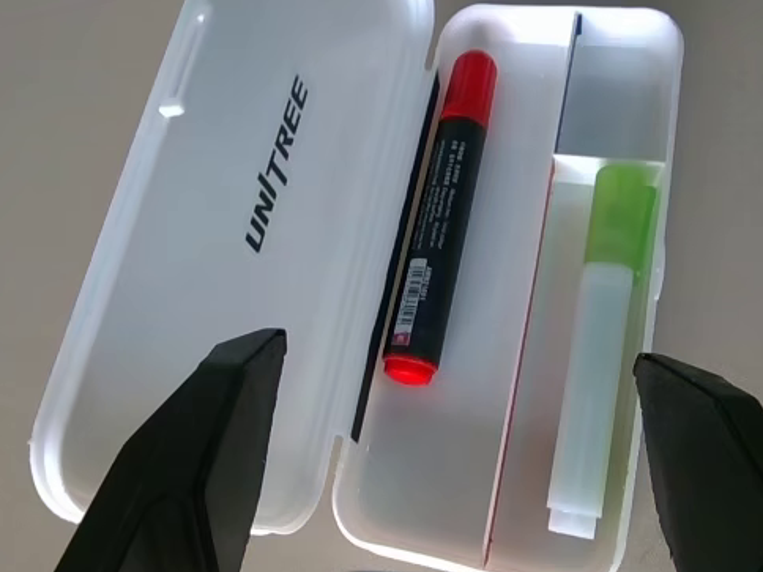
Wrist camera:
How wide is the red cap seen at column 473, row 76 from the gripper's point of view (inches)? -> Just about 0.6 inches.
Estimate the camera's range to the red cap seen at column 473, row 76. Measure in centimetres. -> Around 22.6 centimetres.
